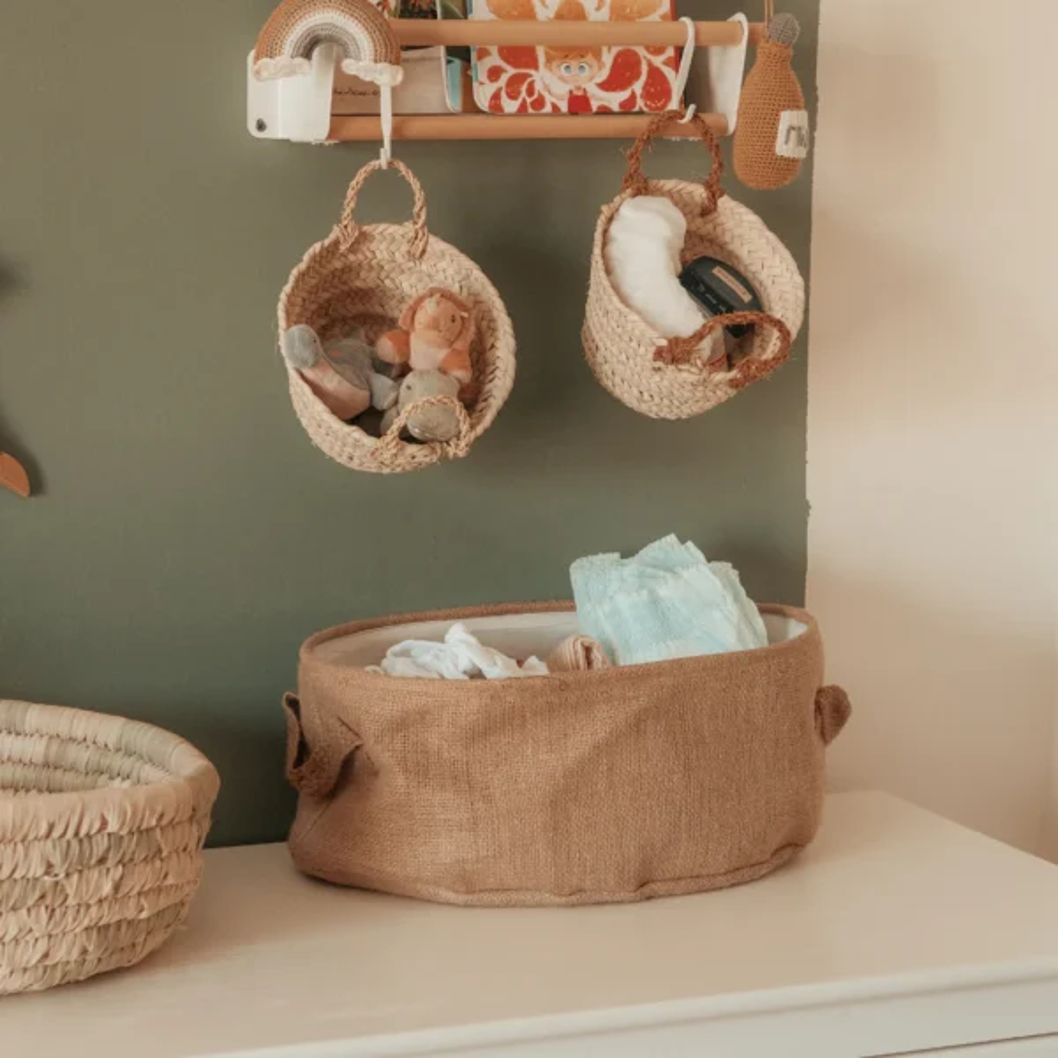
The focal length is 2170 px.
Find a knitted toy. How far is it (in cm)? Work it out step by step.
Position in the image: (771, 113)
Endpoints: (766, 189), (782, 14)
Span in pixels = √((782 - 766)² + (189 - 14)²) = 176 px
Real span ≈ 13.3 cm
Distance = focal length · real span / span in pixels = 2170 · 13.3 / 176 = 164.0 cm
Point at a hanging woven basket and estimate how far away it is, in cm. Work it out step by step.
Position in the image: (378, 305)
Endpoints: (360, 171), (427, 464)
Span in pixels = √((427 - 360)² + (464 - 171)²) = 301 px
Real span ≈ 22.6 cm
Distance = focal length · real span / span in pixels = 2170 · 22.6 / 301 = 162.9 cm
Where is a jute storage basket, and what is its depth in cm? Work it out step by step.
Position in the image: (556, 767)
Endpoints: (291, 773), (820, 757)
Span in pixels = √((820 - 291)² + (773 - 757)²) = 529 px
Real span ≈ 36.7 cm
Distance = focal length · real span / span in pixels = 2170 · 36.7 / 529 = 150.5 cm
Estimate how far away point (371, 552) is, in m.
1.723
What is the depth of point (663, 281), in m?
1.620
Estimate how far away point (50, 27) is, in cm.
162.3
